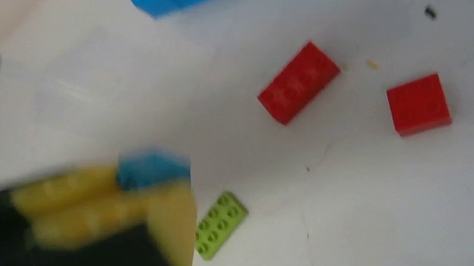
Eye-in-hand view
In real life, the lime eight-stud brick is about 0.065m long.
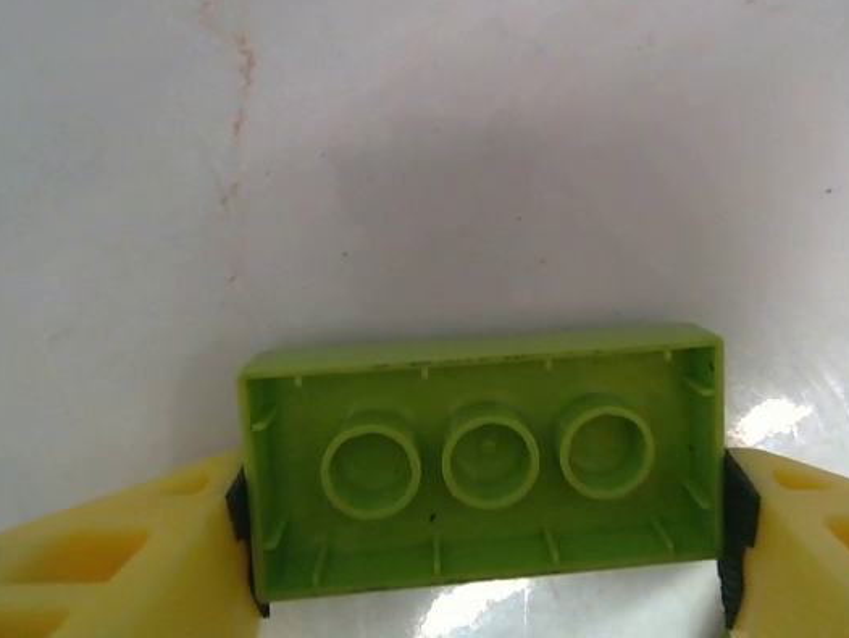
In real life, the green brick is about 0.063m long.
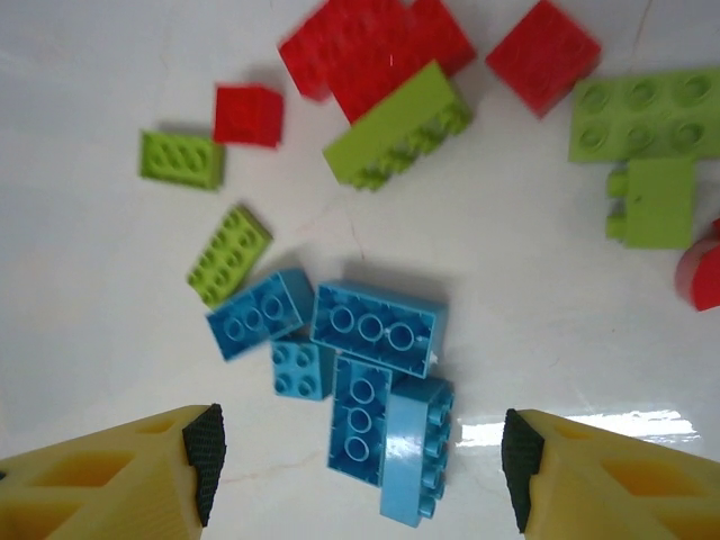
In real life, the lime green brick near (411, 123) is about 0.063m long.
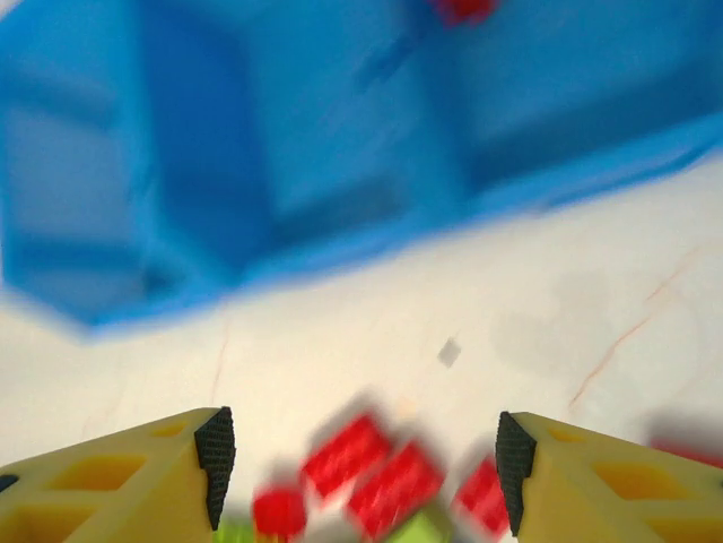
In real life, the red lego near (410, 480) is about 0.063m long.
